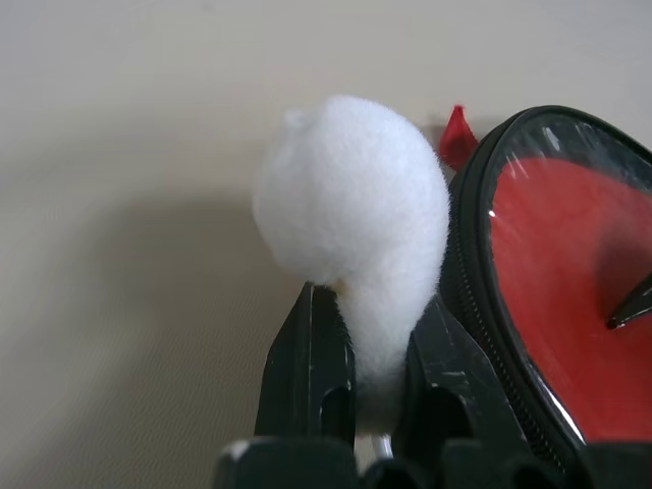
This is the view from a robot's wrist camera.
1. please estimate depth for the pom-pom near 351,219
60 mm
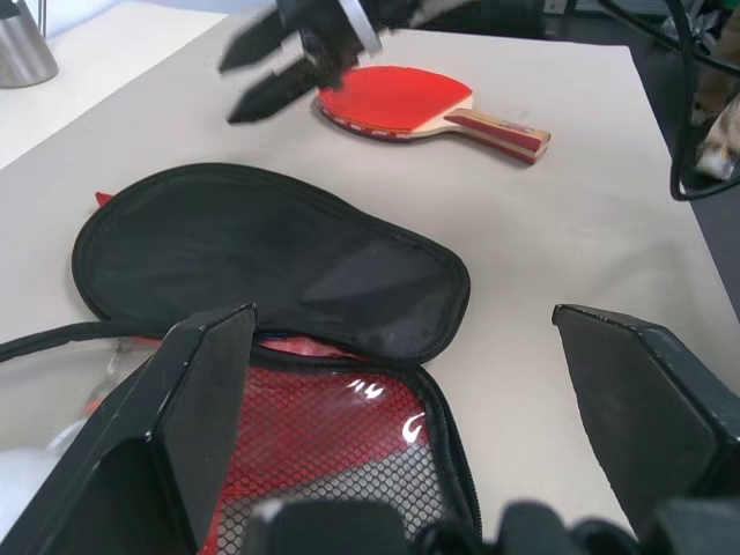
2. please estimate depth for the spot at 537,223
349 mm
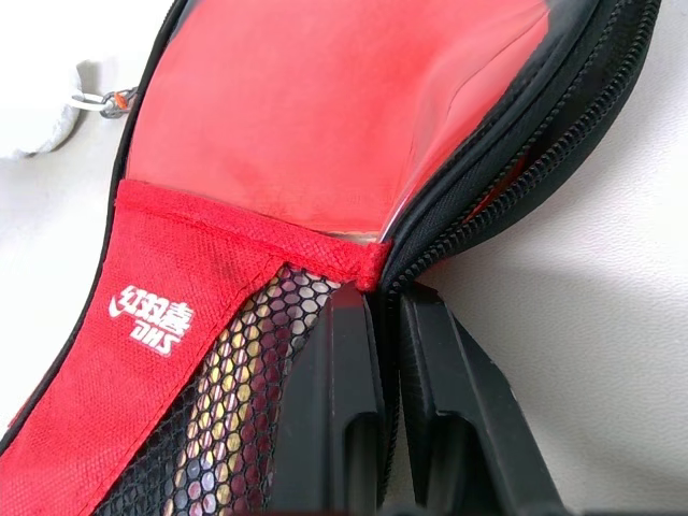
3. please estimate depth for the spot at 321,183
116 mm
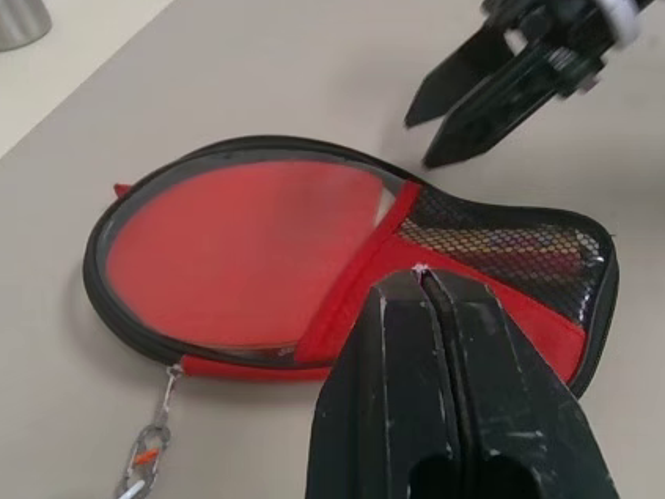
4. please estimate depth for the spot at 76,25
609 mm
